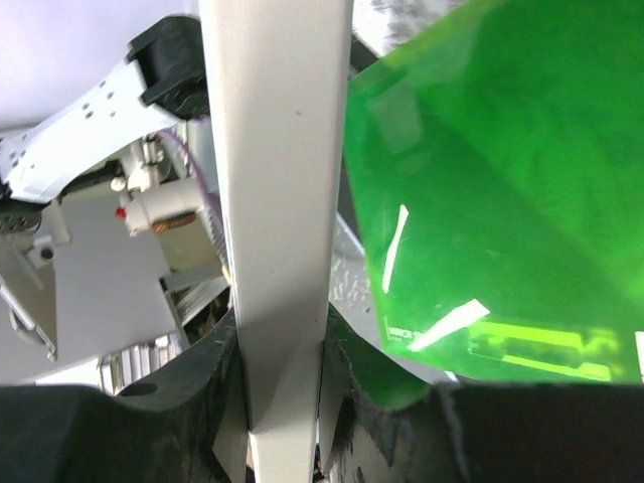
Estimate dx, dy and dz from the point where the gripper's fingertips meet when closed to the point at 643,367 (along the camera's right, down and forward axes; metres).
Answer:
(0.171, 0.042, 0.077)

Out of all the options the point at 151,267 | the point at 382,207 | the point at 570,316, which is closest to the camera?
the point at 570,316

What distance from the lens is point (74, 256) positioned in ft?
7.579

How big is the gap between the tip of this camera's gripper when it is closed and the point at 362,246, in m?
0.295

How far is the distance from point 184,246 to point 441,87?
8.602 ft

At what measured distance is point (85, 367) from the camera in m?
2.045

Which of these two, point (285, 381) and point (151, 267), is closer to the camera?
point (285, 381)

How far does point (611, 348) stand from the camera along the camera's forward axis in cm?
24.5

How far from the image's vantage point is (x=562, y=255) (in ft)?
0.852

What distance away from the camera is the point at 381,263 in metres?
0.405

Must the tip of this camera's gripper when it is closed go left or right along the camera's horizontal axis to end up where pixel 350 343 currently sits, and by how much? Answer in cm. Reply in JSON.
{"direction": "right", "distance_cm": 2.0}

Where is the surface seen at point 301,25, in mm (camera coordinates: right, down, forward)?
(-3, -33, 66)

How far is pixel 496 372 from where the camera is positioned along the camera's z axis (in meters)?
0.316

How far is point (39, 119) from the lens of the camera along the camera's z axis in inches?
26.82

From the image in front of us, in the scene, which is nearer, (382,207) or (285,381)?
(285,381)

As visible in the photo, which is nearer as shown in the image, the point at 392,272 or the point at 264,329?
the point at 264,329

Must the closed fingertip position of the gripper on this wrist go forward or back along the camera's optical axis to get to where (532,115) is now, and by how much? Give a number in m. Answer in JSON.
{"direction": "forward", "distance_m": 0.106}

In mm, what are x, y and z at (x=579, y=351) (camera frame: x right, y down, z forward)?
(147, 64, 260)

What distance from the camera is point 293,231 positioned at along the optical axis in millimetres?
87

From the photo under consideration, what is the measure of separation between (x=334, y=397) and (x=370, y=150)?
0.307 metres

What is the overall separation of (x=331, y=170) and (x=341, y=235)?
1.270ft

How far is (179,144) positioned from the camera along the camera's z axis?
101.3 centimetres

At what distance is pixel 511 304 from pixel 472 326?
41 mm

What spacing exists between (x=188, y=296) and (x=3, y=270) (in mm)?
1972

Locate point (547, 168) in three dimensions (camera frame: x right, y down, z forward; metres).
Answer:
(0.127, -0.041, 0.255)

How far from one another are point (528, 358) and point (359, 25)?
0.277m

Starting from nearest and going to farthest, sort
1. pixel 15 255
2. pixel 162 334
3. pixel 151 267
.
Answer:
1. pixel 15 255
2. pixel 162 334
3. pixel 151 267
